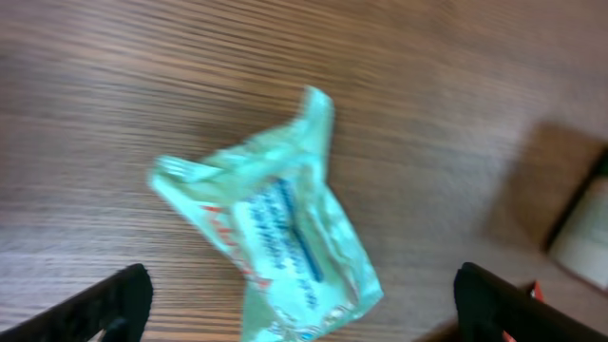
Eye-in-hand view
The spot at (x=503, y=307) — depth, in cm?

7.2

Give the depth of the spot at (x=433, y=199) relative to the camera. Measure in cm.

18.3

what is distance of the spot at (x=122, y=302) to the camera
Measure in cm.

8.0

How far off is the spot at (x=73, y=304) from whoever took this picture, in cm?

6.7

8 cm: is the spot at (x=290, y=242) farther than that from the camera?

Yes

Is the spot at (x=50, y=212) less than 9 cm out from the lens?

No

